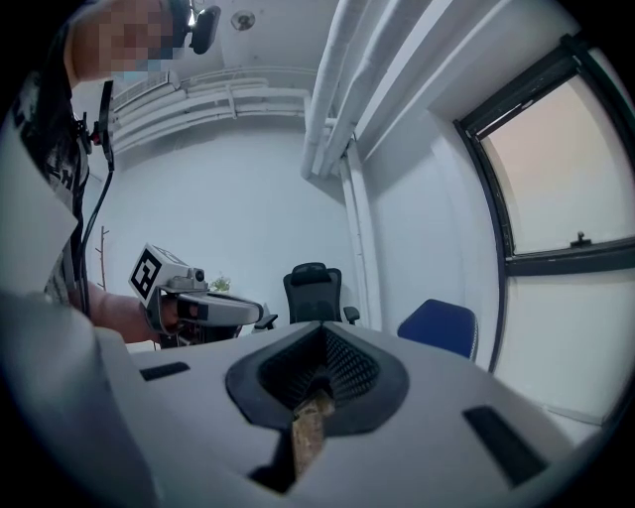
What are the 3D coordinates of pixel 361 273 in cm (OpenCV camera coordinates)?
(32.4, 17.9, 115.2)

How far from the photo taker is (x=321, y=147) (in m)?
1.29

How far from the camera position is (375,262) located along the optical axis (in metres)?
1.03

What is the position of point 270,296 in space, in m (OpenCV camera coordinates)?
(-0.475, 0.429, 1.340)

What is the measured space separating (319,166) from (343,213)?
22.38 inches

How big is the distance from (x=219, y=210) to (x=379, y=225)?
1.53m

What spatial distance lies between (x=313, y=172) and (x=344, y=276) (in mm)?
1194

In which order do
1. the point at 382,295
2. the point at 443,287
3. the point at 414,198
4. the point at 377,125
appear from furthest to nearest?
the point at 382,295, the point at 377,125, the point at 414,198, the point at 443,287

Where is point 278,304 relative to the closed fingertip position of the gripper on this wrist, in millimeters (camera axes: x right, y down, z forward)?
(-395, 454, 1239)

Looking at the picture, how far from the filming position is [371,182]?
1.24 metres

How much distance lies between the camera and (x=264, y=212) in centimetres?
140.7

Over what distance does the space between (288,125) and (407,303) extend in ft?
7.59

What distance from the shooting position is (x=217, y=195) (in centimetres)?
131.8

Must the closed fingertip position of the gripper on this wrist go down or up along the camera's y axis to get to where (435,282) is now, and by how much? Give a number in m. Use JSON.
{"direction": "down", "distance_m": 0.128}

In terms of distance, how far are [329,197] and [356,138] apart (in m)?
0.66

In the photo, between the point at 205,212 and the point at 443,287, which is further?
the point at 205,212

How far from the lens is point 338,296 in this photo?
124.1 centimetres

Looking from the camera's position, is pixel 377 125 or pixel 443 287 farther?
pixel 377 125

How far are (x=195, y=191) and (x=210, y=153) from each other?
0.52 m

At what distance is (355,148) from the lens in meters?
1.09

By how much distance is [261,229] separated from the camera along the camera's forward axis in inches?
54.57

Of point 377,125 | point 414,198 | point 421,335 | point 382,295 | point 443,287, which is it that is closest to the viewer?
point 421,335

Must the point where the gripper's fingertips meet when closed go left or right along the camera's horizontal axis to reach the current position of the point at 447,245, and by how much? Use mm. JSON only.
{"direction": "right", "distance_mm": 659}

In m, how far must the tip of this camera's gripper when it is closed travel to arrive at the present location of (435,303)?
0.72

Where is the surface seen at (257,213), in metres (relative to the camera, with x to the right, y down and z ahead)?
(-0.625, -0.366, 1.391)

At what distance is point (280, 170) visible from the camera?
4.872ft

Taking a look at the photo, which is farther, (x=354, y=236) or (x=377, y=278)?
(x=354, y=236)
